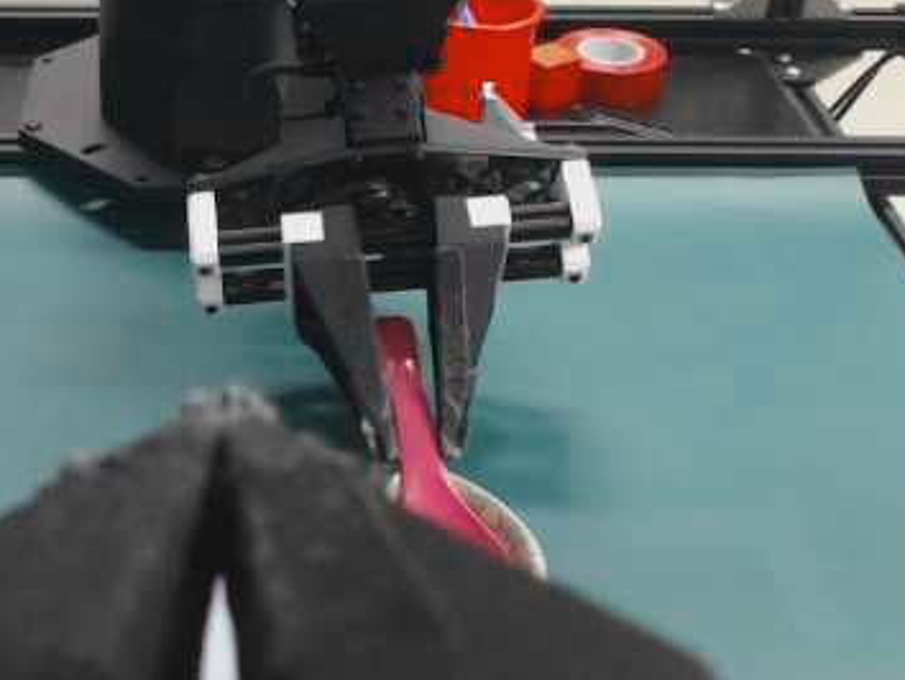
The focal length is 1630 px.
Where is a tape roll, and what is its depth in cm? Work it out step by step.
Position in the image: (614, 57)
Opposite edges: (579, 70), (665, 70)
Span in pixels = 665 - 579 = 86 px
Physical span ≈ 4.6 cm
Depth = focal length · physical span / span in pixels = 1630 · 4.6 / 86 = 87.2 cm
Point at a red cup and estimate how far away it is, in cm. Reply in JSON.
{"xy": [494, 42], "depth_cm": 81.0}
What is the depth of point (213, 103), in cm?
74.4
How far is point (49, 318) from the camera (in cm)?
69.0
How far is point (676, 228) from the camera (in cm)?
75.7
